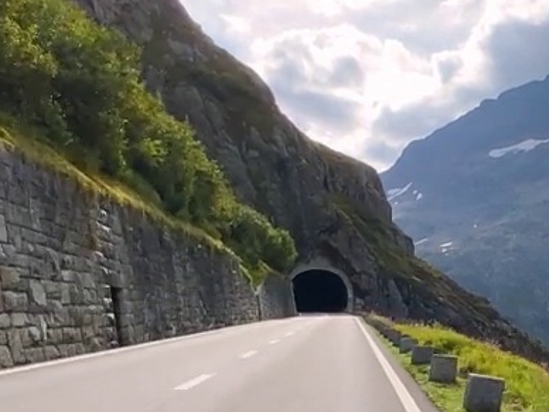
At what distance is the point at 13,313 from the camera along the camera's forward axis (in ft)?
63.4

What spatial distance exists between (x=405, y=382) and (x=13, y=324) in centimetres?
786

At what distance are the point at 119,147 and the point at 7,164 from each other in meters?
14.3

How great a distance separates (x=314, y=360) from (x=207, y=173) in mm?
33258

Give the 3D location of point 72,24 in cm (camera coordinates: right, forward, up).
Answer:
(-693, 3616, 633)

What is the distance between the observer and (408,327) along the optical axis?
38.1m

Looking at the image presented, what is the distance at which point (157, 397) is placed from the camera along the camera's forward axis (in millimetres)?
12760

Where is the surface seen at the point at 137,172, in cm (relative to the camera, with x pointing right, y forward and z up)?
(-545, 4067, 125)

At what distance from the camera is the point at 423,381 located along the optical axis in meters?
17.4

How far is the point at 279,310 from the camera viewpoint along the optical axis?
74441mm

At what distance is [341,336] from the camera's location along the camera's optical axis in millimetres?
35963

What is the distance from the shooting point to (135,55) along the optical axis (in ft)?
129

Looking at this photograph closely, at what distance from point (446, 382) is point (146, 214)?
17.6 m

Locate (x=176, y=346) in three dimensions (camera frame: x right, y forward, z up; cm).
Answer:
(-262, 2604, -395)

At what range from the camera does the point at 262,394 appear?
13.4 m

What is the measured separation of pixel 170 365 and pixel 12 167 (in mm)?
5723

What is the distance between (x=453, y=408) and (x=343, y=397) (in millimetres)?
1757

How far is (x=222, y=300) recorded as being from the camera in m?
46.4
